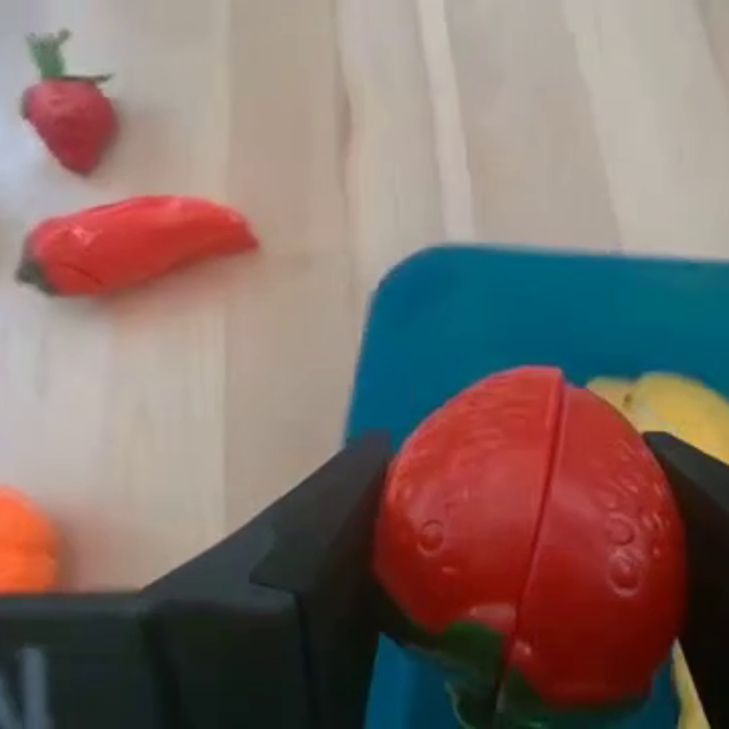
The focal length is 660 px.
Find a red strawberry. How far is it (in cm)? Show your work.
Pixel: (67, 110)
Opposite edges: (34, 128), (89, 77)
Size in pixels = √((89 − 34)² + (128 − 77)²) = 75 px
Real size ≈ 3.0 cm
Depth = focal length × real size / size in pixels = 660 × 3.0 / 75 = 26.4 cm
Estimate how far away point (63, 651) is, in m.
0.035
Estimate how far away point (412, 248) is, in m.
0.236
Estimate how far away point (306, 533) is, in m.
0.070
